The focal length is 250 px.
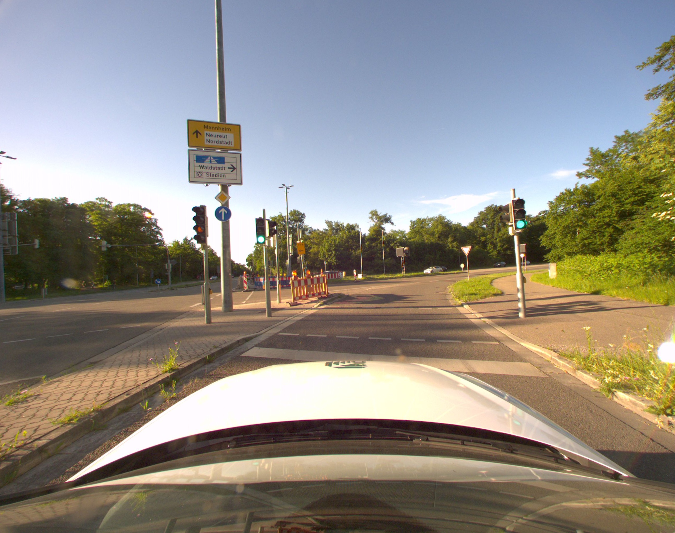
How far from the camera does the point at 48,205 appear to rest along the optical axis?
139ft

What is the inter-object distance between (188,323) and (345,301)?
607 cm

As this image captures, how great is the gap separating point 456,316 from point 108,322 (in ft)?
37.2

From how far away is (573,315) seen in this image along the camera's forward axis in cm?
648

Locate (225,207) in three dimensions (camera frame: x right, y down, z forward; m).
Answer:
(-4.46, -2.17, 9.68)

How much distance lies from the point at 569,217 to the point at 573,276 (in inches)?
437

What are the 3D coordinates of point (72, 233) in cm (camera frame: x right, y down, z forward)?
(-4944, -572, 4632)

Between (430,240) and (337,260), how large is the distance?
118 ft

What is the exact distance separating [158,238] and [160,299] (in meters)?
70.3

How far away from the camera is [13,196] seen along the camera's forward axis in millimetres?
41330

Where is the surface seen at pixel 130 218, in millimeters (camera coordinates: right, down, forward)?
(-47722, -10264, 56803)

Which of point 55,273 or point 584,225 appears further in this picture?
point 55,273

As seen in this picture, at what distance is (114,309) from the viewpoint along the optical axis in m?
12.5

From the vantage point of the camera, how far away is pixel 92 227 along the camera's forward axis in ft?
155

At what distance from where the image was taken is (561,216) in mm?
22492

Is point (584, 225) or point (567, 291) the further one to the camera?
point (584, 225)

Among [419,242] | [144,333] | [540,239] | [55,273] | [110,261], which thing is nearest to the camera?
[144,333]

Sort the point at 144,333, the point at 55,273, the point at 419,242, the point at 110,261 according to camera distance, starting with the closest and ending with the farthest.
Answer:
1. the point at 144,333
2. the point at 55,273
3. the point at 110,261
4. the point at 419,242

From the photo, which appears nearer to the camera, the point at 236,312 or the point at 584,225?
the point at 236,312

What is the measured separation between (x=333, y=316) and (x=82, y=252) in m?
64.3

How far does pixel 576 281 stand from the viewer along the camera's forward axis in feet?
39.9

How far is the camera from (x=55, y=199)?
1786 inches

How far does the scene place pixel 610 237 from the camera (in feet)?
66.6
